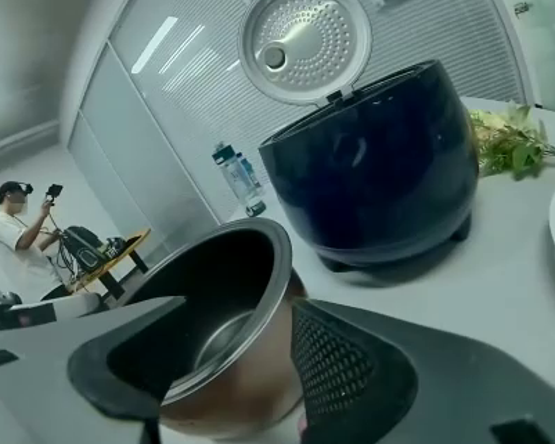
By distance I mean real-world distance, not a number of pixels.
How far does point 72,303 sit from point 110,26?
2.114 meters

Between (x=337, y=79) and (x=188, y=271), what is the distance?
0.432 m

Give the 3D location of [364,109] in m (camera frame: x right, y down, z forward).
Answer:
(0.076, -0.090, 0.157)

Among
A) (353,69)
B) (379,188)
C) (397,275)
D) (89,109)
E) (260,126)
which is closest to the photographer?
(379,188)

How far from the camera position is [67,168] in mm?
2090

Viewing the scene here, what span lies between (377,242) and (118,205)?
9.928ft

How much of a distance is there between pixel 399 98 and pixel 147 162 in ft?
6.647

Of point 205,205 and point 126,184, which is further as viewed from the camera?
point 126,184

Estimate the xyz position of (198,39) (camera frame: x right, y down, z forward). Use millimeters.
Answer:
(-429, -1092, 907)

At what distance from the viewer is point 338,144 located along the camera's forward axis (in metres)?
0.179

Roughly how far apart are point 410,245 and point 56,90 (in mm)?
3545

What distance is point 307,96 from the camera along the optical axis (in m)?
0.386

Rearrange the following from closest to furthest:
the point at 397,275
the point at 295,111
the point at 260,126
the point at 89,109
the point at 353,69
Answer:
the point at 397,275
the point at 353,69
the point at 295,111
the point at 260,126
the point at 89,109

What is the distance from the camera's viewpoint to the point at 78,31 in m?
0.911

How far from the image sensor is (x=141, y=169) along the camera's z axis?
1.716 meters

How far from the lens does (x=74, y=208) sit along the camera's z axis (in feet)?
7.131

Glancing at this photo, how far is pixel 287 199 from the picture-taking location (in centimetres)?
27.1

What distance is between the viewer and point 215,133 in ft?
4.172

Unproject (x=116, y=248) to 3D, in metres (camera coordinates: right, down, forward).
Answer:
(-1.231, 0.240, 1.333)

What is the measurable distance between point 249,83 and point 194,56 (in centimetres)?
42.5

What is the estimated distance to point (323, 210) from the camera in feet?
0.760

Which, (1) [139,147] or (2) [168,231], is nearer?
(1) [139,147]

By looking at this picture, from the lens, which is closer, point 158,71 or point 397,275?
point 397,275
